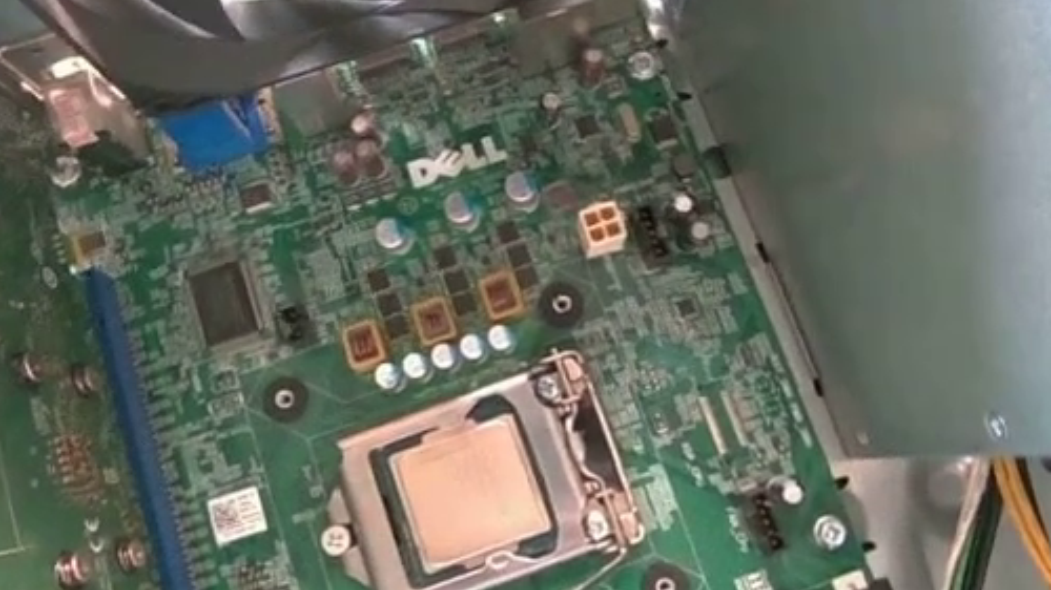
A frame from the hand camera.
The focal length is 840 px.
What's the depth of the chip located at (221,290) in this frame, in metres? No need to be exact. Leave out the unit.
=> 0.22
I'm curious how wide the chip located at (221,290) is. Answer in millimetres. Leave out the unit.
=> 15
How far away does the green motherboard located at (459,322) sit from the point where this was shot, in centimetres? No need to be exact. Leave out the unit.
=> 22
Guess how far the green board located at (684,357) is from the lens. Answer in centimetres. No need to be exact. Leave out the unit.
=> 22
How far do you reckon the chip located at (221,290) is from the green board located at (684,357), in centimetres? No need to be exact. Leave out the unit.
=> 12
